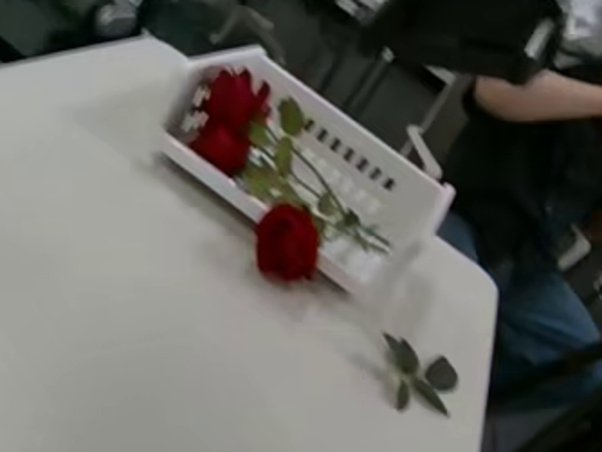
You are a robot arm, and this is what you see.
1. Could you tell me whether the red rose near (287, 244) would fit into a gap 2.9 centimeters wide?
Options: Yes | No
No
2. Please compute the straight-line distance between the red flower near (237, 103) and the red rose near (287, 244).
Options: 22.0 centimeters | 14.2 centimeters | 34.1 centimeters | 52.9 centimeters
22.0 centimeters
